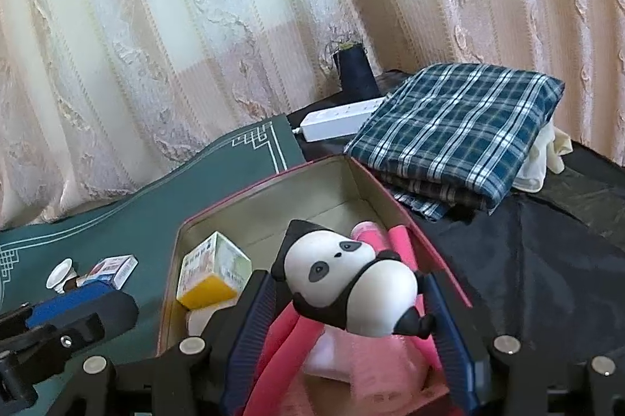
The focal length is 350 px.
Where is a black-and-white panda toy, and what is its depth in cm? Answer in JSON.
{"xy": [347, 286], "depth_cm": 10.6}
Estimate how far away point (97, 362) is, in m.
0.062
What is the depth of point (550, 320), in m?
0.180
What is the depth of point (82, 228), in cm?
55.0
